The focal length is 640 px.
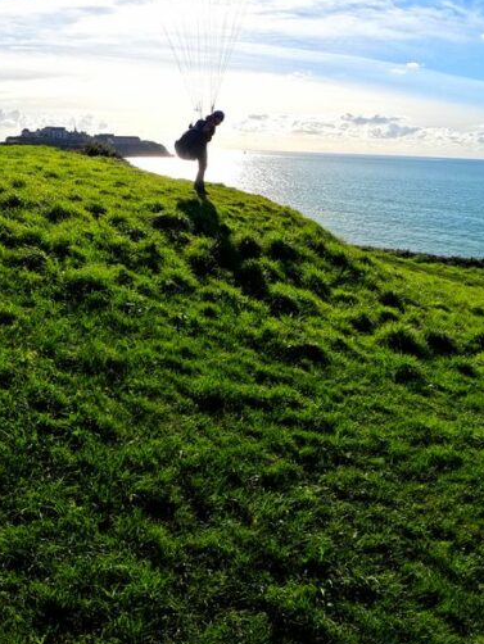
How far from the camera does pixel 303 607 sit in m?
5.70

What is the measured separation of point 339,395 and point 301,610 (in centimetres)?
381

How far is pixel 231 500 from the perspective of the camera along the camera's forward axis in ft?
22.1

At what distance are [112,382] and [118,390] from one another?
0.18m

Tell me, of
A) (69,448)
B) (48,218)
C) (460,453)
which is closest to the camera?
(69,448)

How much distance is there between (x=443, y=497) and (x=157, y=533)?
10.5 ft

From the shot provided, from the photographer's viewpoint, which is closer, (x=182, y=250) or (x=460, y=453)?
(x=460, y=453)

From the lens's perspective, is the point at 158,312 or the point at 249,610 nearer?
the point at 249,610

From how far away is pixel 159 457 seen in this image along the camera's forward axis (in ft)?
23.0

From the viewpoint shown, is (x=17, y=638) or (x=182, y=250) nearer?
(x=17, y=638)

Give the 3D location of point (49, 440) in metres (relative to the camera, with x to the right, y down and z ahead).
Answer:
(-1.93, 1.13, 6.85)

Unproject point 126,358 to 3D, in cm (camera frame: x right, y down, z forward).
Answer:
(-147, 41, 845)

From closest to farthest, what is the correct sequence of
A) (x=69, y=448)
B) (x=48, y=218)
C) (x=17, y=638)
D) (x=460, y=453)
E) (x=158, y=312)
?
(x=17, y=638)
(x=69, y=448)
(x=460, y=453)
(x=158, y=312)
(x=48, y=218)

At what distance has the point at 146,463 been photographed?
6901mm

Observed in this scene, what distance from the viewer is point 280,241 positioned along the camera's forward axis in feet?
44.4

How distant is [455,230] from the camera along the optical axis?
7316 centimetres

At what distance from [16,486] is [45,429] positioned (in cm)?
84

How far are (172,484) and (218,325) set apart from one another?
3.69 meters

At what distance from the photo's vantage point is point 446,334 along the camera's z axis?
12017 mm

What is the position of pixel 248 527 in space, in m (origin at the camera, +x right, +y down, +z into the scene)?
(0.06, 1.82, 6.45)

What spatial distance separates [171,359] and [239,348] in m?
1.24

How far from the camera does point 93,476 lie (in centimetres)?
657

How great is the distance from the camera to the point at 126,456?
691cm
